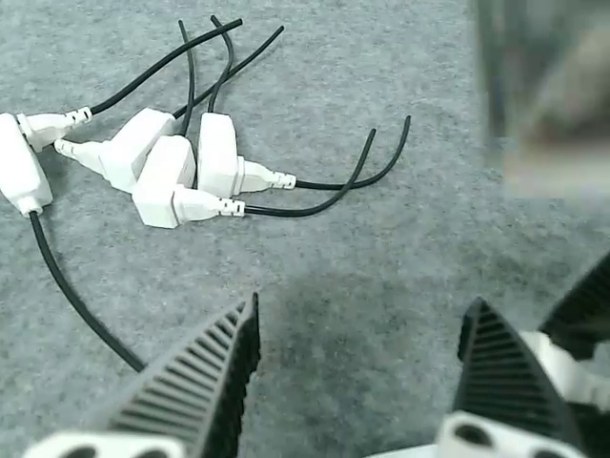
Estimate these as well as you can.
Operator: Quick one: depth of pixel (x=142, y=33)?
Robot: 0.243 m.
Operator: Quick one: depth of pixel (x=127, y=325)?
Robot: 0.184 m.
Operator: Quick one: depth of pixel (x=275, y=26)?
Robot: 0.247 m.
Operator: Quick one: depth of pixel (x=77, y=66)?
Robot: 0.230 m.
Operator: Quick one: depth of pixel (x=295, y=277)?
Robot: 0.202 m.
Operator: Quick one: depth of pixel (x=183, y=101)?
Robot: 0.230 m.
